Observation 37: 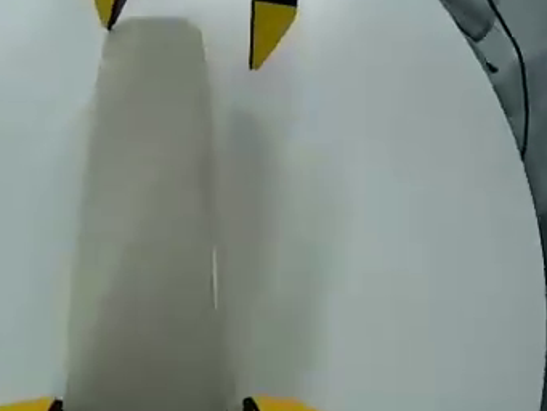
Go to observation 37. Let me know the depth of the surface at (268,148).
18.0 cm.
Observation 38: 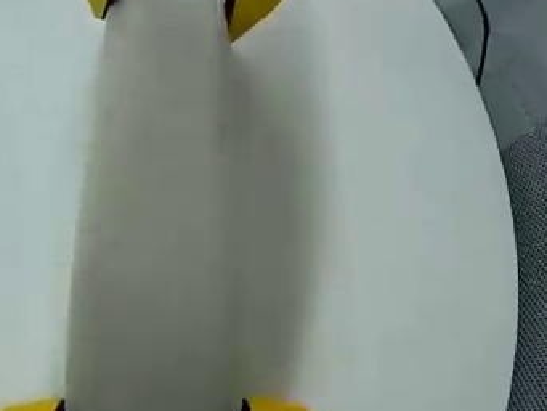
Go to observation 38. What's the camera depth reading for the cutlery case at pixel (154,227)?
9.0 cm.
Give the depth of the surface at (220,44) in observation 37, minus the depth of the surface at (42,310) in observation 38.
11.4 cm.
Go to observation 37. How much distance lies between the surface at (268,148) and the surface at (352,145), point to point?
5.4 cm.
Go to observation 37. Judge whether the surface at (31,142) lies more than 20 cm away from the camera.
No.
